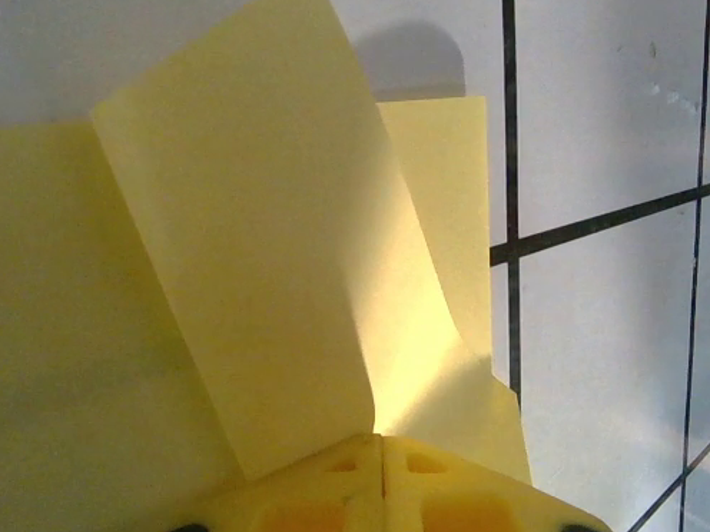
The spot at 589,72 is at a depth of 125mm.
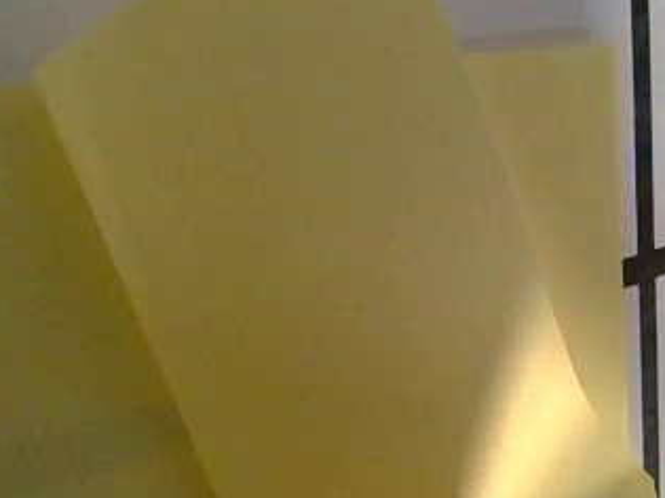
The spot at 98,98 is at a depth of 66mm.
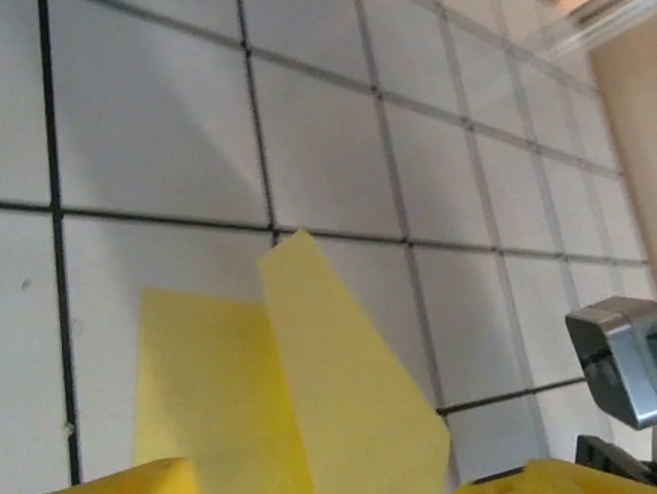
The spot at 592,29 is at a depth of 736mm.
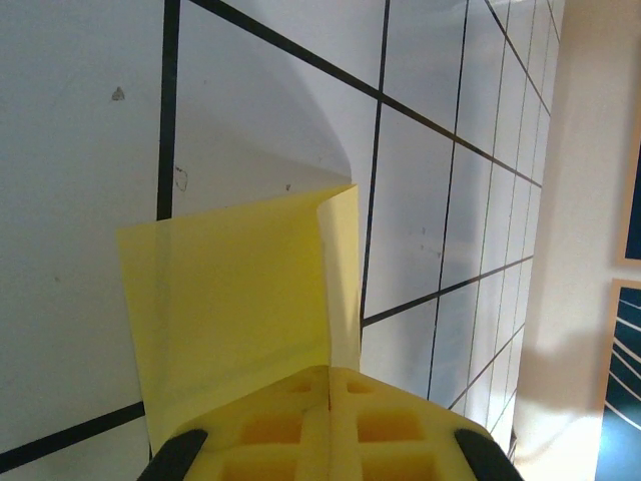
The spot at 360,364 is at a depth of 183mm.
